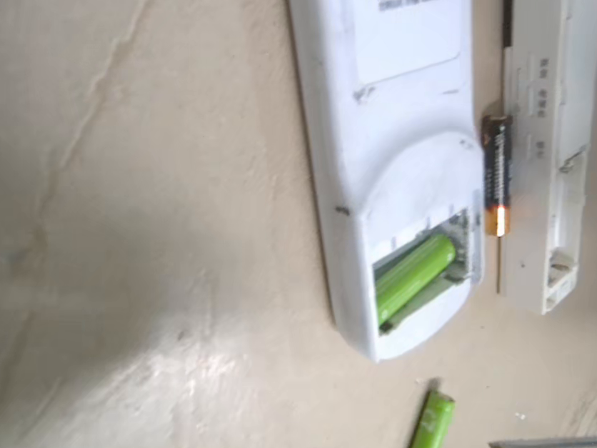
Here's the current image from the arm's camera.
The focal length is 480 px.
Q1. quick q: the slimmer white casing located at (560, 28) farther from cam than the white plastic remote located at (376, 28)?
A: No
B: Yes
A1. B

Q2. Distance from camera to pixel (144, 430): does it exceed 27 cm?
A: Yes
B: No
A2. B

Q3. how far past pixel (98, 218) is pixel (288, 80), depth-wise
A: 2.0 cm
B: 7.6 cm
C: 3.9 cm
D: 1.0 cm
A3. A

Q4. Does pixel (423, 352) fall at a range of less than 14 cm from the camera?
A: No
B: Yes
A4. A

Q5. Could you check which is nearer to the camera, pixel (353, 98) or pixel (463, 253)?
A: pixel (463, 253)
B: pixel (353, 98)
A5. B

